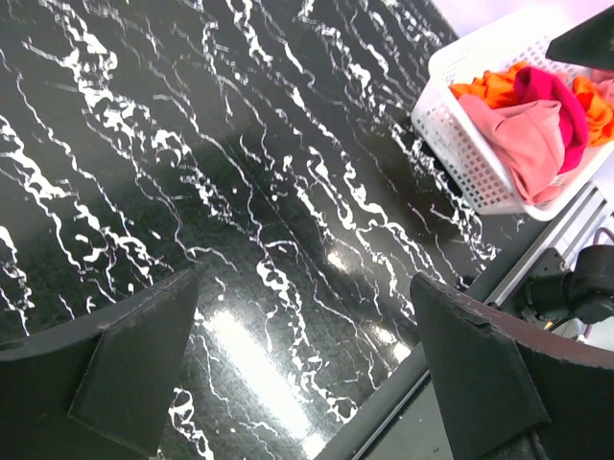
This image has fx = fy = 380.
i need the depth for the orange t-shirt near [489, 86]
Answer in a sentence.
Seen from the camera, the orange t-shirt near [489, 86] lies at a depth of 51.1 centimetres.
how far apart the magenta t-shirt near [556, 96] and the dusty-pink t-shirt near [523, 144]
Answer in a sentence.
Measured in 3D, the distance from the magenta t-shirt near [556, 96] to the dusty-pink t-shirt near [523, 144] is 10.2 centimetres.
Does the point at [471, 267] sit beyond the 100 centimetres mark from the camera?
no
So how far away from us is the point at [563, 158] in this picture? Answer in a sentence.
The point at [563, 158] lies at roughly 45.3 centimetres from the camera.
